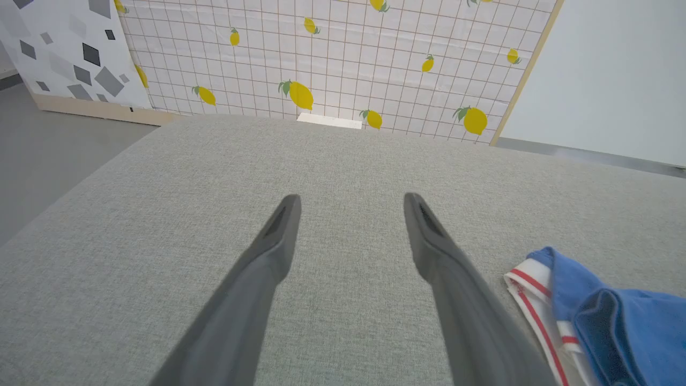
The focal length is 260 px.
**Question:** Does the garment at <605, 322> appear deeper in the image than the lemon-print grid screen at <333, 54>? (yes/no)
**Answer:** No

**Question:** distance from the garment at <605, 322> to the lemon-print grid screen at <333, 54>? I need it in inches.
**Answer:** 32.7

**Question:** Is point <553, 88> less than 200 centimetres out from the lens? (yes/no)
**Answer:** Yes

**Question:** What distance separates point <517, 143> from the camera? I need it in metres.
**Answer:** 1.085

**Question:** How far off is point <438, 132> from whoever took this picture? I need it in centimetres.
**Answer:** 91.0

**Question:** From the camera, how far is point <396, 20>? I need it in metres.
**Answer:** 0.723

